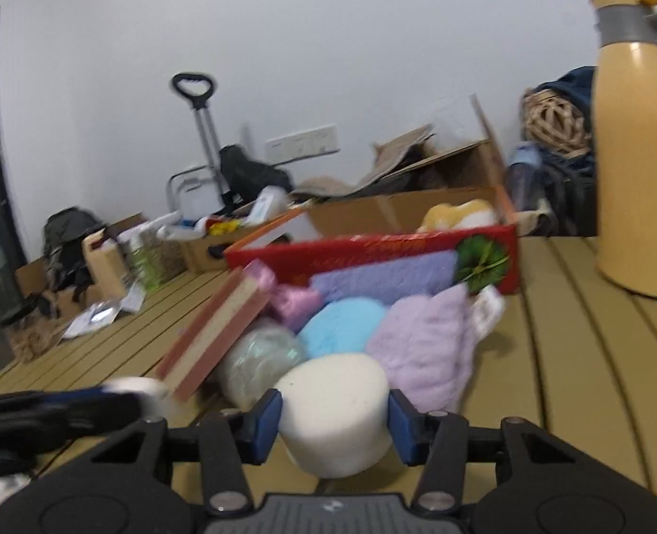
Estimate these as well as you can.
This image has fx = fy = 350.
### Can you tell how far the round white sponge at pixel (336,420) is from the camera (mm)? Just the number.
121

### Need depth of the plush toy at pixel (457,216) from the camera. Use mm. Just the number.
436

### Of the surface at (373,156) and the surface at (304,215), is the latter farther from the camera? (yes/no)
No

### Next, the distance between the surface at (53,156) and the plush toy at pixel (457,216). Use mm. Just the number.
2070

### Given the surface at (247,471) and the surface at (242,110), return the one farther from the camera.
surface at (242,110)

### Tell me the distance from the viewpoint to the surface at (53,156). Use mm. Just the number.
1469

